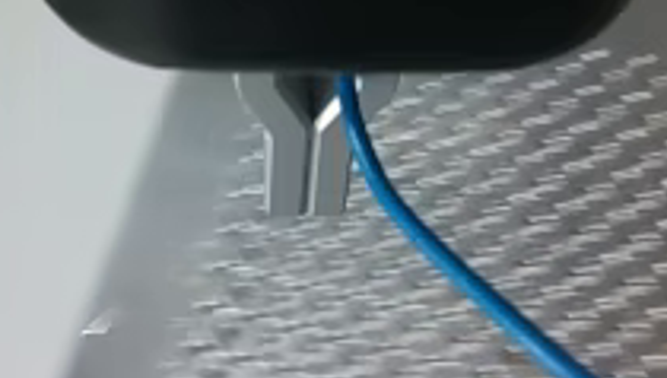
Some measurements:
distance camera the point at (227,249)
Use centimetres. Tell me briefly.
I'd say 44.8 cm.

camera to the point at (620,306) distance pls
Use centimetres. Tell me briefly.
It's about 40.7 cm away.

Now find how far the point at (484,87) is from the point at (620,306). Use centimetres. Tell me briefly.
Best guess: 12.0 cm.

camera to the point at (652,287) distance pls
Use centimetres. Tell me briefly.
Roughly 40.9 cm.

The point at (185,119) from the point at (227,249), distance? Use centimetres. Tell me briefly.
Best guess: 7.8 cm.

